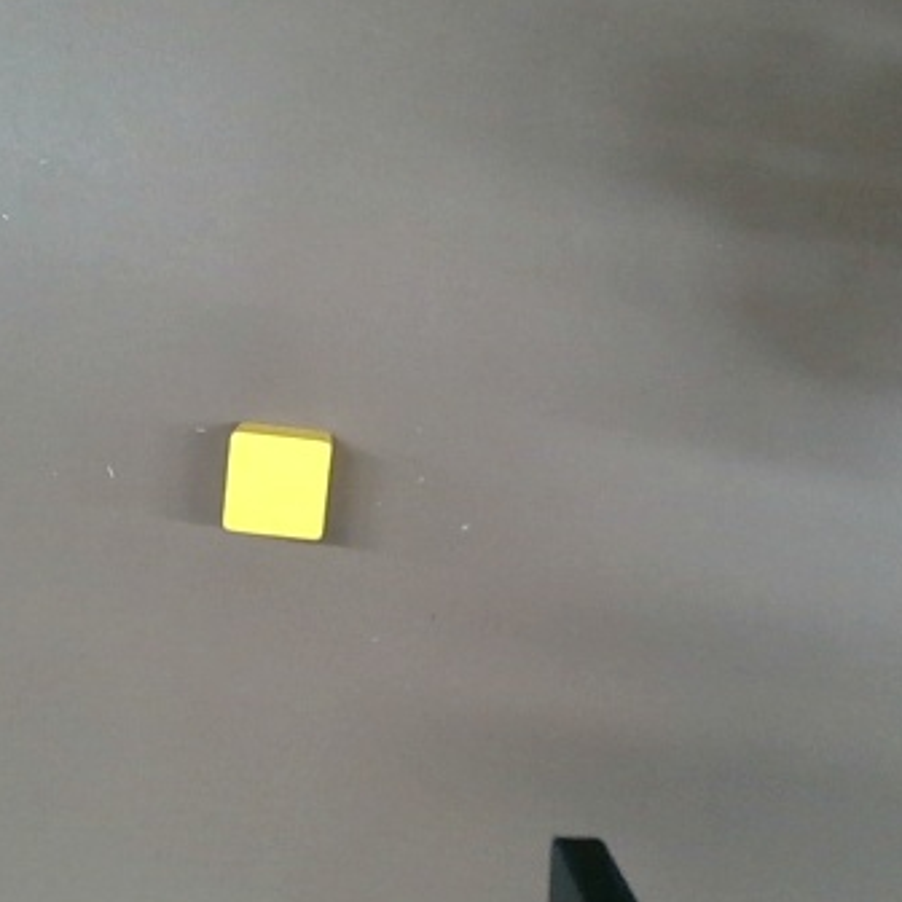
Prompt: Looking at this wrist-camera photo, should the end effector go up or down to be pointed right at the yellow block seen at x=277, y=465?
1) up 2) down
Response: 1

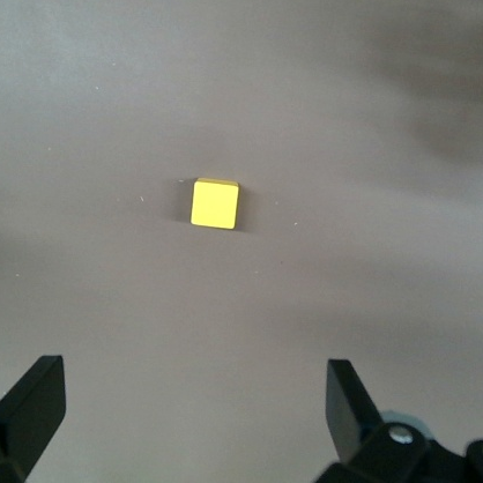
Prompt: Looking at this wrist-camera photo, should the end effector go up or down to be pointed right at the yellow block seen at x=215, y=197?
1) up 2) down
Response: 1

